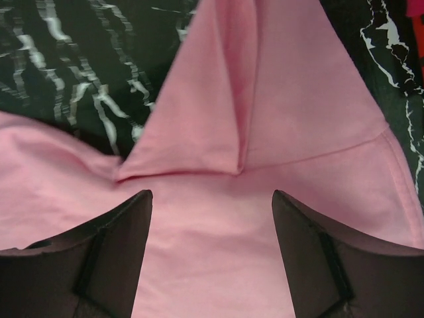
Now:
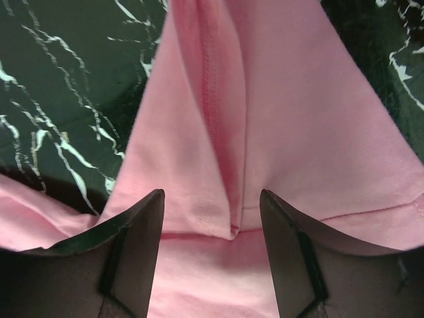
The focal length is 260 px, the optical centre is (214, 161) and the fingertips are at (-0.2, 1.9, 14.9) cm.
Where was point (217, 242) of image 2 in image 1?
[225, 177]
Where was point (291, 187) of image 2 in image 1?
[286, 131]
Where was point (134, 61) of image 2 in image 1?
[171, 27]
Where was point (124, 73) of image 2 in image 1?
[161, 37]
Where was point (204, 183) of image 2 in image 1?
[218, 126]
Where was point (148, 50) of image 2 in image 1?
[184, 19]
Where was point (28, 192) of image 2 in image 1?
[66, 137]
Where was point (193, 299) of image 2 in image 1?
[199, 232]
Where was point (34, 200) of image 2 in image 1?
[71, 143]
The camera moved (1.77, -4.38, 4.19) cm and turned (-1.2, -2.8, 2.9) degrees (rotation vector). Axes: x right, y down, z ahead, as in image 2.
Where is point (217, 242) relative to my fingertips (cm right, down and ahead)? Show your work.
Match in image 1: (225, 177)
Lens distortion: small
Without the rotation = (225, 177) rotated by (1.2, 2.8, -2.9) degrees = (238, 171)
Disparity in y = 171 − 242 = -71 px
Pixels from centre = 171 − 161 = 10 px
Depth = (focal length × move down − pixels from centre × move ahead) / disparity = (260 × (-4.38) − 10 × 4.19) / (-71) = (-1138.8 − 41.9) / (-71) = -1180.7 / (-71) = 16.6 cm
Right of the camera = (x − centre x) × depth / focal length = (217 − 214) × 16.6 / 260 = 0.2 cm
Down from the camera = (y − centre y) × depth / focal length = (242 − 161) × 16.6 / 260 = 5.2 cm
From the fingertips = (right, down, depth) − fingertips = (0.2, 5.2, 16.6) − (-0.2, 1.9, 14.9) = (0.4, 3.3, 1.7) cm
Between the fingers? no
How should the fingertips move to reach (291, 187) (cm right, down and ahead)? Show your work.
Match in image 1: (286, 131)
Lens distortion: small
Without the rotation = (286, 131) rotated by (1.2, 2.8, -2.9) degrees = (298, 121)
Disparity in y = 121 − 187 = -66 px
Pixels from centre = 121 − 161 = -40 px
Depth = (focal length × move down − pixels from centre × move ahead) / disparity = (260 × (-4.38) − (-40) × 4.19) / (-66) = (-1138.8 − (-167.6)) / (-66) = -971.2 / (-66) = 14.7 cm
Right of the camera = (x − centre x) × depth / focal length = (291 − 214) × 14.7 / 260 = 4.4 cm
Down from the camera = (y − centre y) × depth / focal length = (187 − 161) × 14.7 / 260 = 1.5 cm
From the fingertips = (right, down, depth) − fingertips = (4.4, 1.5, 14.7) − (-0.2, 1.9, 14.9) = (4.6, -0.4, -0.2) cm
Between the fingers? maybe
